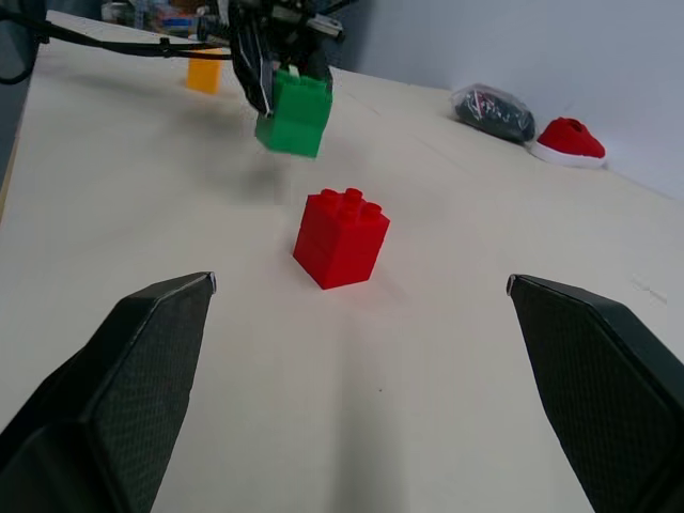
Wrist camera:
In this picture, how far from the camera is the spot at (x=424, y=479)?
0.134 m

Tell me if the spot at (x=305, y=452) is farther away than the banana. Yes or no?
not in this picture

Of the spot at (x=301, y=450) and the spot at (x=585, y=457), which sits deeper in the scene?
the spot at (x=301, y=450)

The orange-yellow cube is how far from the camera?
0.429 m

